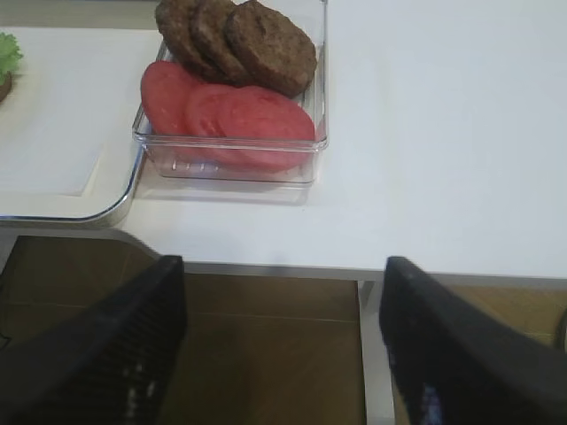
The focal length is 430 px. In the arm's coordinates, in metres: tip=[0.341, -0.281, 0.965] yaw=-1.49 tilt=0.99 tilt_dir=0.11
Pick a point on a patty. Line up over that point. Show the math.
Patty: at (276, 52)
Going straight down, the gripper lands at: (294, 395)
Error right in the image: about -0.011 m
Error up in the image: about 0.257 m
Image right, in the arm's axes = (cos(yaw), sin(yaw)) = (cos(-1.49), sin(-1.49)) = (0.081, -0.997)
Image up, in the arm's axes = (-sin(yaw), cos(yaw)) = (0.997, 0.081)
Move = error right * image right + error up * image up = -0.011 * (0.081, -0.997) + 0.257 * (0.997, 0.081) = (0.255, 0.032) m
Goal = tip + move = (0.341, -0.281) + (0.255, 0.032) = (0.596, -0.249) m
Distance to move = sqrt(0.255^2 + 0.032^2) = 0.257 m
Lined up before the move (within 0.02 m)? 0.257 >= 0.02, so no
